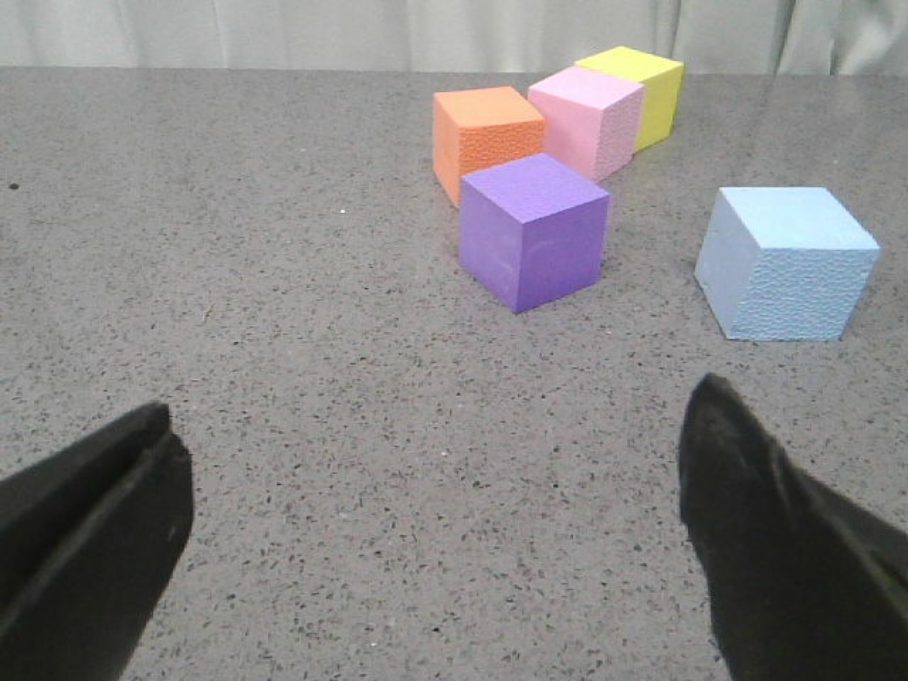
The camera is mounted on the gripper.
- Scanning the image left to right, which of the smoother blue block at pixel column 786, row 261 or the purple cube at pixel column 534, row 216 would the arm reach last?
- The smoother blue block.
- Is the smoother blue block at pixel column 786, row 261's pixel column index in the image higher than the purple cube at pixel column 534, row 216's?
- Yes.
